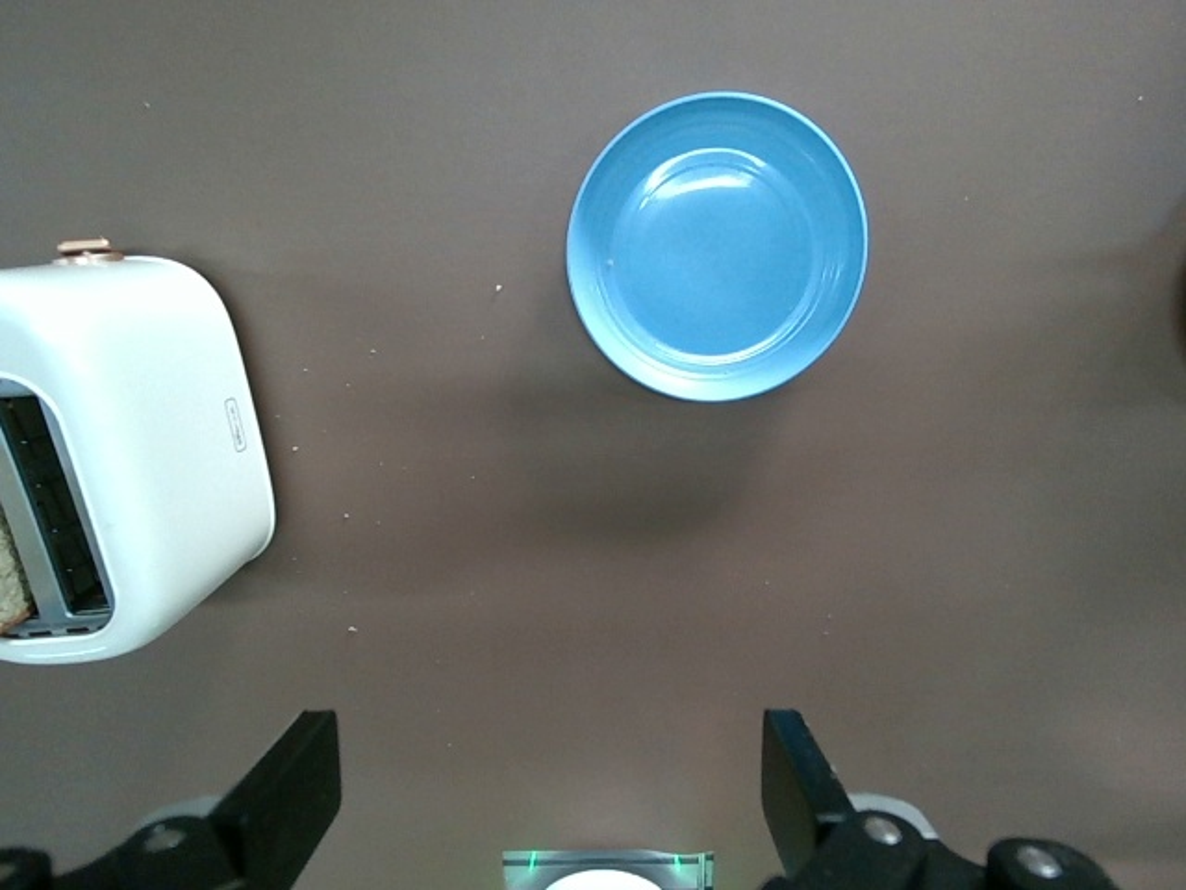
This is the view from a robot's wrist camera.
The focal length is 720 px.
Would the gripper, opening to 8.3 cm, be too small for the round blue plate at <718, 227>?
yes
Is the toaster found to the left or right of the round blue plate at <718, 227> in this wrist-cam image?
left
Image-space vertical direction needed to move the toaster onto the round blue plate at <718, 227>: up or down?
up
